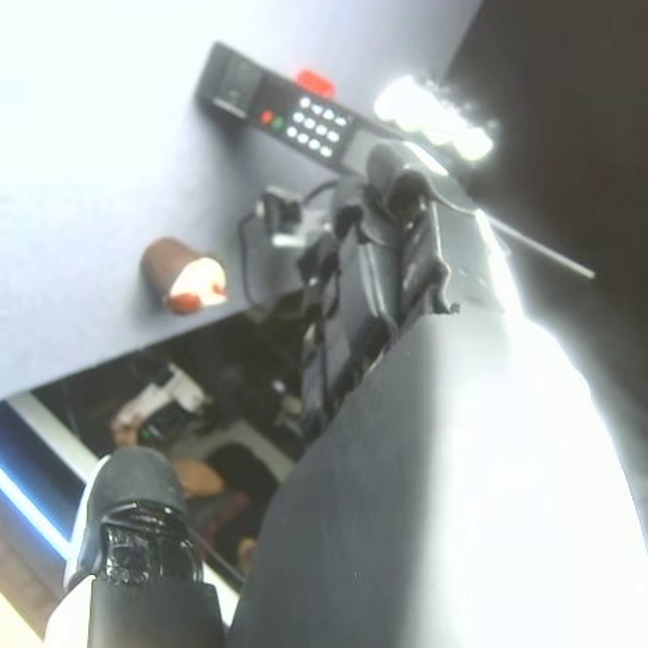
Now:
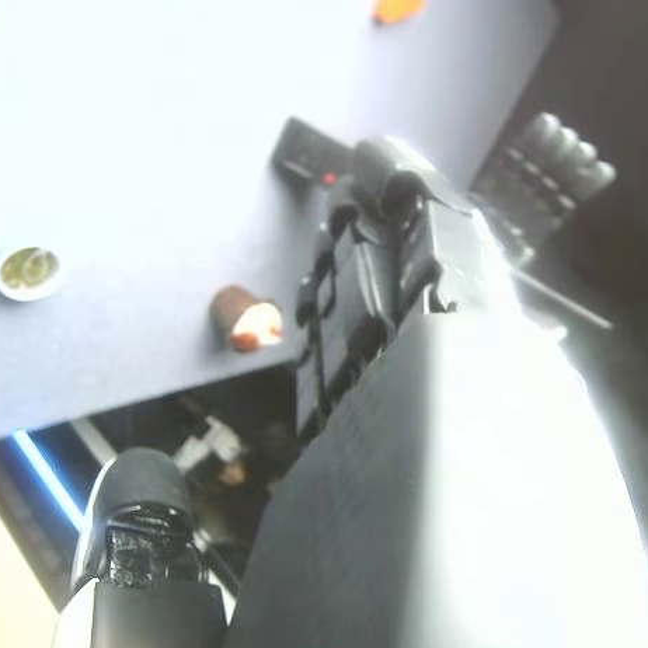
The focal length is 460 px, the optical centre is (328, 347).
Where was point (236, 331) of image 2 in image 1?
[174, 292]
